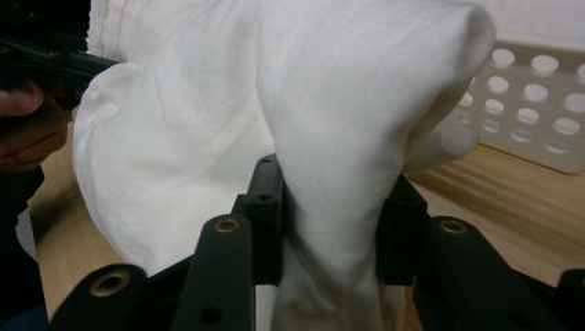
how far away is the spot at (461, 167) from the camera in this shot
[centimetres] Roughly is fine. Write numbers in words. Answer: eighteen centimetres
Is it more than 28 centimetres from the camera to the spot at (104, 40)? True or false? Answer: false
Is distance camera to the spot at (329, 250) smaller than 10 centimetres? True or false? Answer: true
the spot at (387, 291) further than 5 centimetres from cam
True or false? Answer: true
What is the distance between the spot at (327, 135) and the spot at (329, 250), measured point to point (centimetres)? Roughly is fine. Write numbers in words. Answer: three centimetres
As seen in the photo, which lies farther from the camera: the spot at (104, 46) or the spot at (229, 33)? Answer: the spot at (104, 46)
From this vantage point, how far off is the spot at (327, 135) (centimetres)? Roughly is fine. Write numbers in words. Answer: seven centimetres
